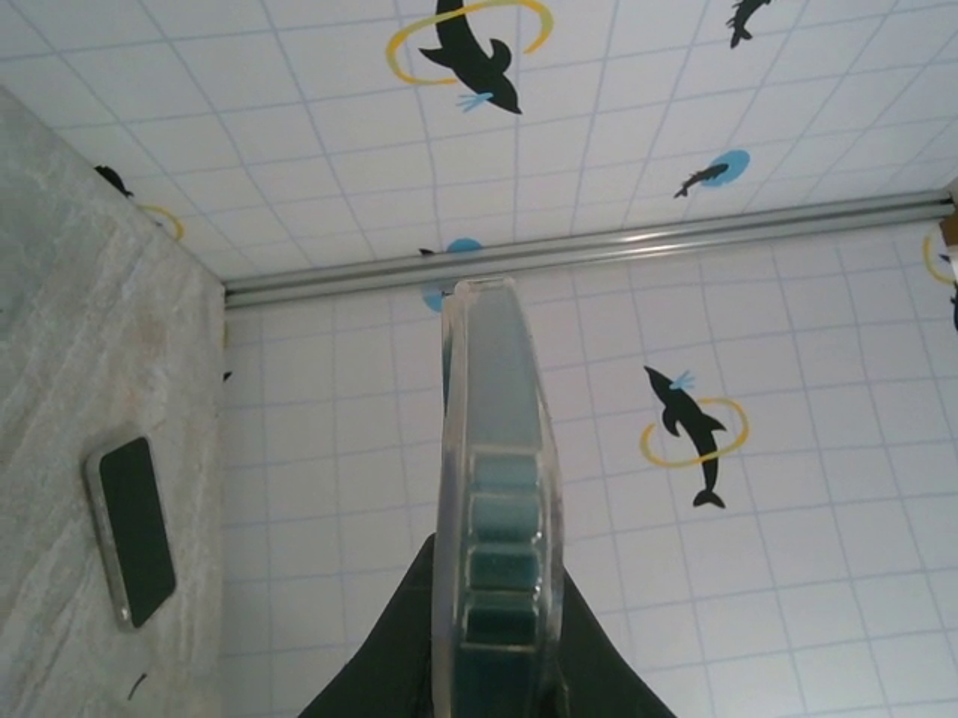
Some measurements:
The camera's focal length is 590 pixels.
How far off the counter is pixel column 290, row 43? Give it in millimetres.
approximately 197 millimetres
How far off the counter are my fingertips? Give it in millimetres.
approximately 308 millimetres
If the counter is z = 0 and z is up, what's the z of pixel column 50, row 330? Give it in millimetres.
approximately 0 millimetres
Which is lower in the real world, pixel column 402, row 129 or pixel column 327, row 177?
pixel column 327, row 177
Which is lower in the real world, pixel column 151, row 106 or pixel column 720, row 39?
pixel column 151, row 106
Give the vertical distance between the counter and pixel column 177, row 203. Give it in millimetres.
approximately 17 millimetres
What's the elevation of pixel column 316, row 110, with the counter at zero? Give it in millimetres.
approximately 194 millimetres
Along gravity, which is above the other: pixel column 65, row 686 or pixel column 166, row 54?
pixel column 166, row 54
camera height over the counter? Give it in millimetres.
approximately 312 millimetres
